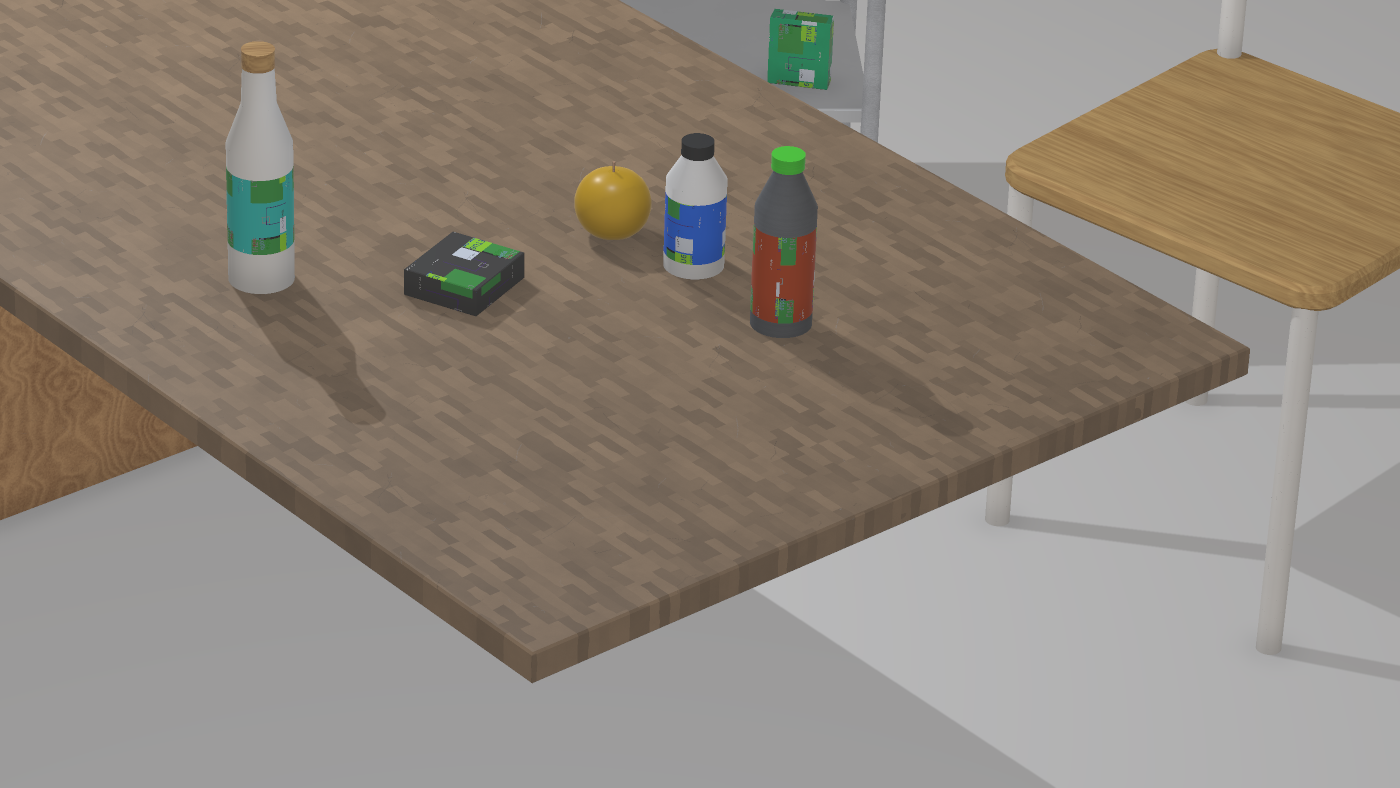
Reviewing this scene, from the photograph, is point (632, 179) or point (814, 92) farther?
point (814, 92)

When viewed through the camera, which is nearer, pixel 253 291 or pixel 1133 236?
pixel 253 291

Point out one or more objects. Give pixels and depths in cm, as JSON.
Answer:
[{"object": "box", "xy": [464, 273], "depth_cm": 433.6}]

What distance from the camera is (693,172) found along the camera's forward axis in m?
4.353

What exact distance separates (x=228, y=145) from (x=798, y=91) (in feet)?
4.828

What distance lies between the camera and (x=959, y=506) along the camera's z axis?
18.132 feet

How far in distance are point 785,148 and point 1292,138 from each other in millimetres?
1233

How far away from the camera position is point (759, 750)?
5.089 meters

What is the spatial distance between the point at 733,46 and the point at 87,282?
5.087 feet

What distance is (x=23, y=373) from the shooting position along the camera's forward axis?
17.611 feet

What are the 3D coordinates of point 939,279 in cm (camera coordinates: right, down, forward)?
(21.9, -10.5, 441.2)

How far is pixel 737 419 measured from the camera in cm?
418.3

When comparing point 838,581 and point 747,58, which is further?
point 747,58

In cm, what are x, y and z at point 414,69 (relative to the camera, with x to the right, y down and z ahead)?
(-28.1, -31.9, 474.8)

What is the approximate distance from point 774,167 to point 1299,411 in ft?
3.514

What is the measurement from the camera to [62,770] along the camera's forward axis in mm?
5016

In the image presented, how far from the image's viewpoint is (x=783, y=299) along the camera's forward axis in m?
4.289

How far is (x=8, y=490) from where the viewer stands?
17.797 feet
